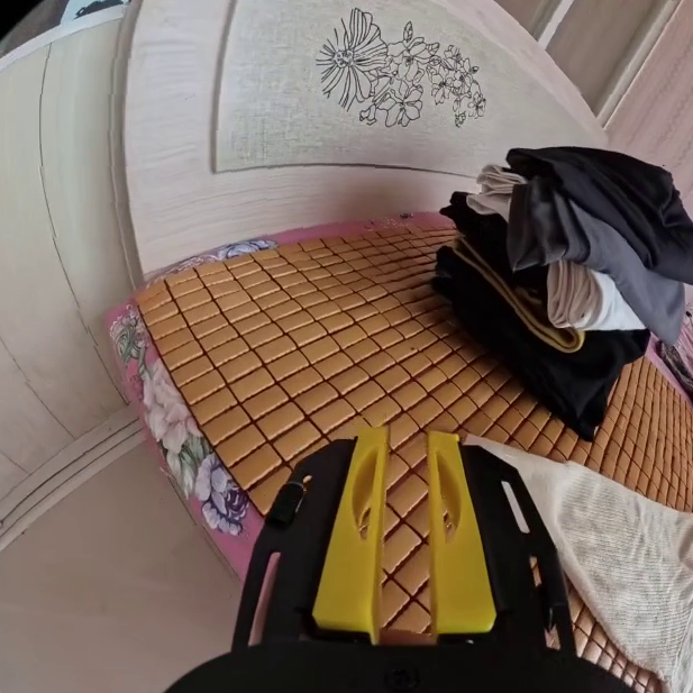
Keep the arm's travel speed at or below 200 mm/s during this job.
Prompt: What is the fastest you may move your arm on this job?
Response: You may move the arm at up to 200 mm/s.

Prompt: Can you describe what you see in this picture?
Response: A gripper with yellow fingers is over a bed covered with a brown tiled mat, with a stack of folded dark and light clothes and a pale knitted or woven fabric item on it, next to a headboard with a flower design.

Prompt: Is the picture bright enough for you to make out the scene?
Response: Yes, the scene is evenly lit and easy to make out.

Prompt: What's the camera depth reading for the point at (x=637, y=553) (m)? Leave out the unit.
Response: 0.233

